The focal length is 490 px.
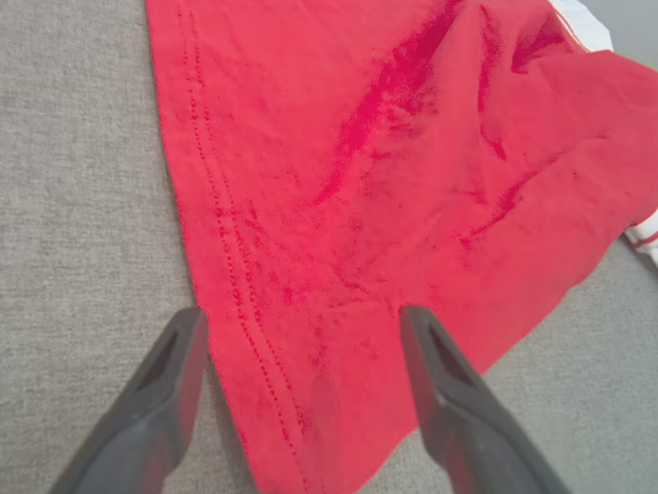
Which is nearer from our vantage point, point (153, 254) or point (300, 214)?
point (153, 254)

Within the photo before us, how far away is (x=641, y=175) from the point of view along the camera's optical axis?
0.266 metres

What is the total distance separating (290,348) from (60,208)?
0.259 feet

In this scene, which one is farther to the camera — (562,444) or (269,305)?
(562,444)

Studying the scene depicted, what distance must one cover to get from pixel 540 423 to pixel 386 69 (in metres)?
0.166

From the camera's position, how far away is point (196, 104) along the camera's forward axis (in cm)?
17.4

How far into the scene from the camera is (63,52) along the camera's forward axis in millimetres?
161

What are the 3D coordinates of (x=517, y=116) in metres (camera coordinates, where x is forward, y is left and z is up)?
(0.258, -0.097, 0.067)

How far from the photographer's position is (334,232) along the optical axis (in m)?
0.179

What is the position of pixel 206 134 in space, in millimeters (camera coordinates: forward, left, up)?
(170, 42, 39)

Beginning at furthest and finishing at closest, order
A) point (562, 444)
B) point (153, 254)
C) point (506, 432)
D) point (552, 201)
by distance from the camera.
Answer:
point (552, 201), point (562, 444), point (153, 254), point (506, 432)

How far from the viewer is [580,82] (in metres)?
0.285

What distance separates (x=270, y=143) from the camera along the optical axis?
0.597 ft

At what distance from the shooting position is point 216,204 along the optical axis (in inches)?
6.33

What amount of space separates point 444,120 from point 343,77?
0.156 feet

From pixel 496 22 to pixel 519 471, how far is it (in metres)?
0.243

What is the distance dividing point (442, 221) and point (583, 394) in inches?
4.03

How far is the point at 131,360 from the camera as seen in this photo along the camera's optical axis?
0.132 meters

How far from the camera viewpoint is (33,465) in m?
0.112

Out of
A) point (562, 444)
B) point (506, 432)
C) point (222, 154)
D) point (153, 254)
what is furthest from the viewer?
point (562, 444)

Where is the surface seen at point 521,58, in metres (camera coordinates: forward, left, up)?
(0.282, -0.109, 0.107)

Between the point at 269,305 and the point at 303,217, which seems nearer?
the point at 269,305

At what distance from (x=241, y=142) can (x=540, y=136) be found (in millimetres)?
166
